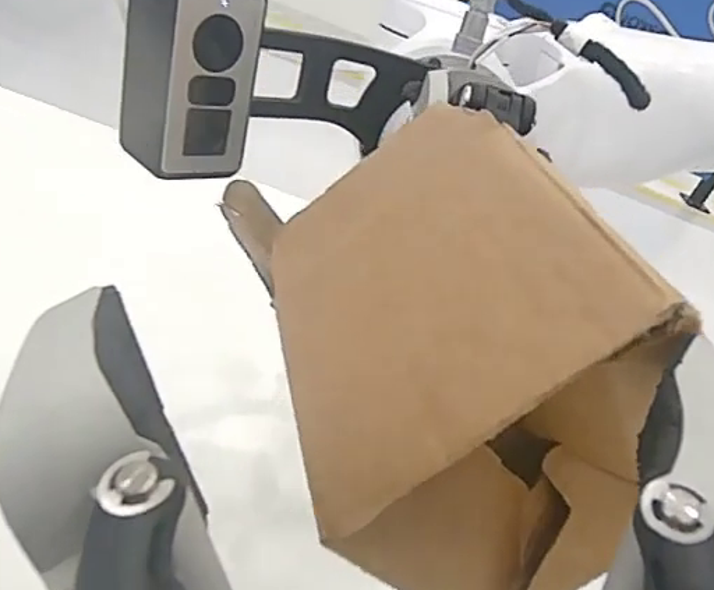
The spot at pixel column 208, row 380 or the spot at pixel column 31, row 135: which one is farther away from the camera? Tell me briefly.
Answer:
My answer is the spot at pixel column 31, row 135.
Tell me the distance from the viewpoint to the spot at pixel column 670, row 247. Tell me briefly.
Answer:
It's 2689 millimeters away.
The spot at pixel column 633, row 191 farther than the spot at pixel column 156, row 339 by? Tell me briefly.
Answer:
2662 millimeters, approximately.
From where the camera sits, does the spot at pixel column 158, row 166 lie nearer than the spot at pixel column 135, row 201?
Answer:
Yes
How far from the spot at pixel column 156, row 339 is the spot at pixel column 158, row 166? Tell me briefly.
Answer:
Around 227 millimeters.
